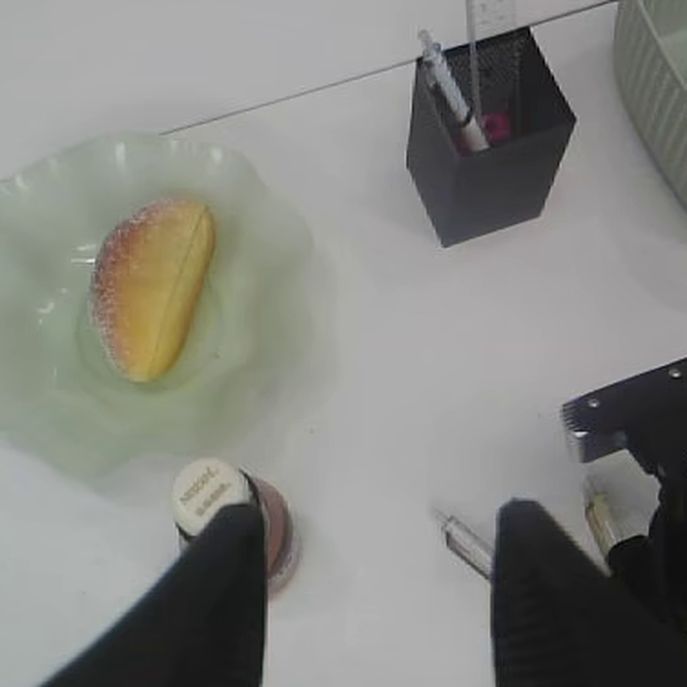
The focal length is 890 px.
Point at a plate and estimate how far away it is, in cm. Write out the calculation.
Location: (37, 379)
Edge pixels: (95, 138), (160, 449)
Apparent span = √((160 − 95)² + (449 − 138)²) = 318 px
Real span ≈ 20.0 cm
Distance from the camera = focal length × real span / apparent span = 890 × 20.0 / 318 = 56.0 cm
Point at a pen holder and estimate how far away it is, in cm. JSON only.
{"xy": [474, 192], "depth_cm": 53.6}
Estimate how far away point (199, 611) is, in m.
0.089
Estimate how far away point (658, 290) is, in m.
0.584
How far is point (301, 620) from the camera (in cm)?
50.6
